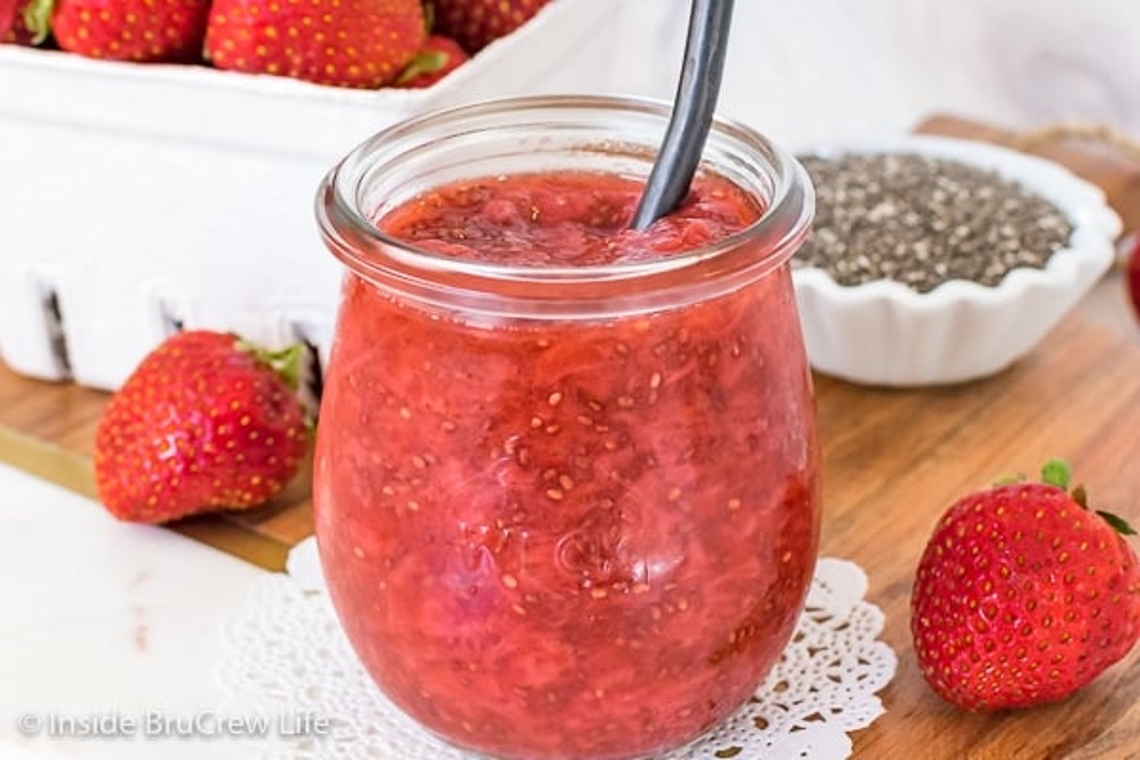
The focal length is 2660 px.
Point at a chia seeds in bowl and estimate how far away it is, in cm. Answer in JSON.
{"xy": [941, 257], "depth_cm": 47.7}
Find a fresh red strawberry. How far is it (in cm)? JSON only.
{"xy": [200, 430], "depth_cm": 41.8}
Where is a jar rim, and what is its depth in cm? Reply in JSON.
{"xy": [559, 278], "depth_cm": 34.2}
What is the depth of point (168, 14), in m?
0.429
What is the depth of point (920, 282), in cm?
46.7
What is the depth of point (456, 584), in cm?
35.5
